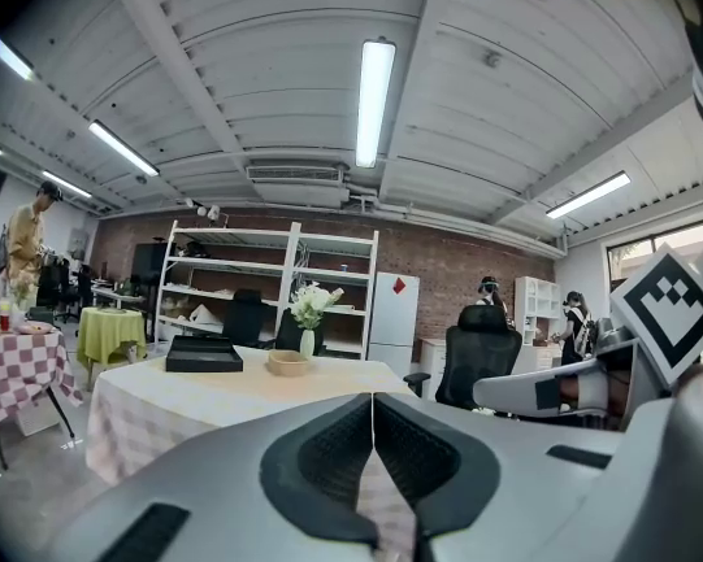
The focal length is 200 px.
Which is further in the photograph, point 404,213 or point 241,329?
point 404,213

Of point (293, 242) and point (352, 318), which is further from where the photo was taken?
point (352, 318)

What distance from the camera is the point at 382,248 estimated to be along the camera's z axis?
2.933 metres

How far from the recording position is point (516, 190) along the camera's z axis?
2.061m

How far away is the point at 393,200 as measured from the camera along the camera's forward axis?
119.17 inches

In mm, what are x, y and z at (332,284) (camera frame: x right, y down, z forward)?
(-282, 54, 2825)

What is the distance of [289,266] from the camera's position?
7.303ft

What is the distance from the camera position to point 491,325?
1.052 meters

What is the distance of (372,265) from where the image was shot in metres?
2.228

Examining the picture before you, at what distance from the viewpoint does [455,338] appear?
1.217m

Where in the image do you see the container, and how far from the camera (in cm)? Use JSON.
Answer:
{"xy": [205, 353], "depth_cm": 59.3}

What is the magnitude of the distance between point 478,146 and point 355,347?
2628 millimetres

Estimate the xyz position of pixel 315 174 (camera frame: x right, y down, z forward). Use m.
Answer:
(-0.467, -1.337, 2.326)

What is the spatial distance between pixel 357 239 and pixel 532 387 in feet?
7.476

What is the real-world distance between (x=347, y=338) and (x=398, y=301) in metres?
0.943

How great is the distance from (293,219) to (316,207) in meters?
0.427

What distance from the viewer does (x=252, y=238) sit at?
8.369 ft

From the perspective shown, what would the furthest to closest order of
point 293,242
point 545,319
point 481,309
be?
point 545,319, point 293,242, point 481,309
